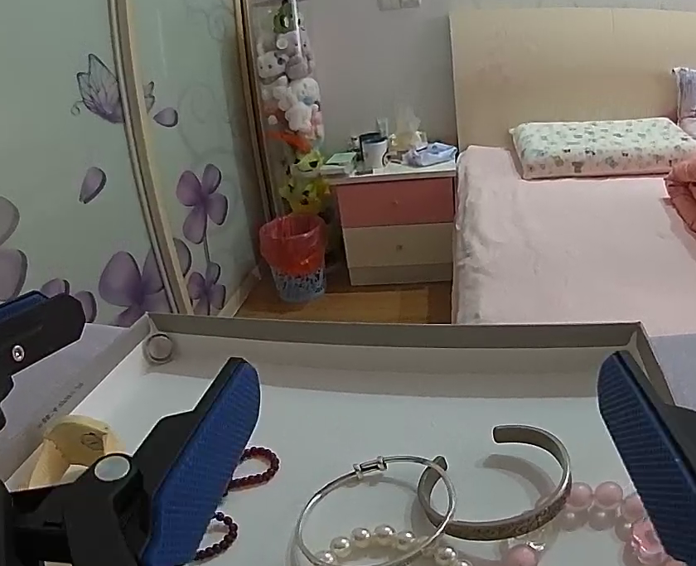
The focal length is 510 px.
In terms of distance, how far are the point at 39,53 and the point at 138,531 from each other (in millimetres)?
1309

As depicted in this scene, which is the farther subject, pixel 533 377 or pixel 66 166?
pixel 66 166

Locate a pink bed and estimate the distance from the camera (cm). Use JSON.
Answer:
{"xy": [597, 249], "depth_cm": 107.7}

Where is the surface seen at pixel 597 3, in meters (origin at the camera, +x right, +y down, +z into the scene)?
(0.979, -1.117, 1.651)

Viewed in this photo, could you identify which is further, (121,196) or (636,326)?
(121,196)

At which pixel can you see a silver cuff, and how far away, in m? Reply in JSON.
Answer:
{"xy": [505, 495], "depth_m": 0.212}

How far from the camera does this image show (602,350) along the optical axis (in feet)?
0.873

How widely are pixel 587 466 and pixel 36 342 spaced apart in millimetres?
238

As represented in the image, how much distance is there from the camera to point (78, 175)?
3.893 feet

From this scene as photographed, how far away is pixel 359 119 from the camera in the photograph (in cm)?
210.3

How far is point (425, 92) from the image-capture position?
1.989 meters

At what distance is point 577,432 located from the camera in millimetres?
236

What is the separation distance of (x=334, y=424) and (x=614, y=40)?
2001 mm

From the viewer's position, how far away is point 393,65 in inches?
77.58

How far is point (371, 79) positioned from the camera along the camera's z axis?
79.42 inches

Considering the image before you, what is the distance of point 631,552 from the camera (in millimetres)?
161

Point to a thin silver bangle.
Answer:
(376, 516)

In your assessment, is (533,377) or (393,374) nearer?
(533,377)

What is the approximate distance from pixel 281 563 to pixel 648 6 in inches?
88.06

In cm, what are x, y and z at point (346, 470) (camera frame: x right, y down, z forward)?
(-0.3, 9.4, 24.6)

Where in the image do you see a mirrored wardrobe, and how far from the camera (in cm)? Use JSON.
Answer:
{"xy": [17, 60], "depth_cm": 92.6}
